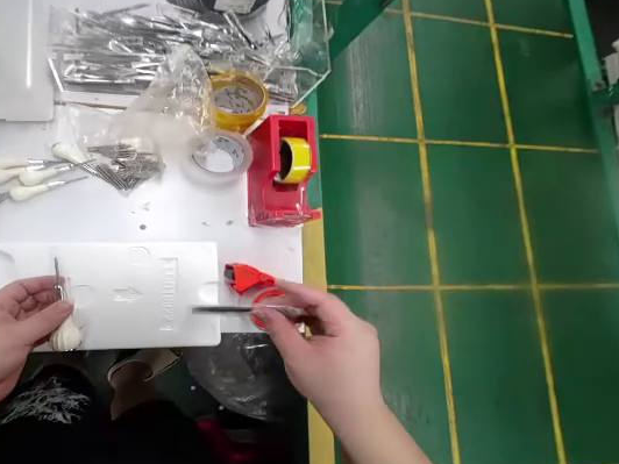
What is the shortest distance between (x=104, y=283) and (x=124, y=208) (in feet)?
0.580

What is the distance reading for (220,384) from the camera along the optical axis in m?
0.944

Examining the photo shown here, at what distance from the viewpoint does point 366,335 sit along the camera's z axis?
1.048 ft

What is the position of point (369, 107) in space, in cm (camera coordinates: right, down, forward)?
(10.9, -31.8, 75.5)

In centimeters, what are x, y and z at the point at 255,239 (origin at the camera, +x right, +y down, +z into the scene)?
(-8.4, 1.6, 58.5)

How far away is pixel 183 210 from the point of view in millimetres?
538

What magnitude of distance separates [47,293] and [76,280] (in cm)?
7.2

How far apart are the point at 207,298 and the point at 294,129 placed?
35.1 centimetres

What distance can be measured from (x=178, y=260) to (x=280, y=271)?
0.208 metres

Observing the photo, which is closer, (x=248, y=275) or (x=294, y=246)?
(x=248, y=275)

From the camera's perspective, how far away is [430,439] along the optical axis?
0.709 m

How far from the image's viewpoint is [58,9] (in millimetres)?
445

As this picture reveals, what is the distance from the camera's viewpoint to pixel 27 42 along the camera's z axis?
14.11 inches

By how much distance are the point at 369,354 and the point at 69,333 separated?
26.0 cm

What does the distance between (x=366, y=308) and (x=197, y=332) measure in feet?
1.129

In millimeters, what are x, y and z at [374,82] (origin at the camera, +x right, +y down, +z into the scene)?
(119, -382, 757)

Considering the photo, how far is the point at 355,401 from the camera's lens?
0.300m

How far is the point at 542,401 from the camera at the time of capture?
0.846 metres

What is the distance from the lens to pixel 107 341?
1.253 feet
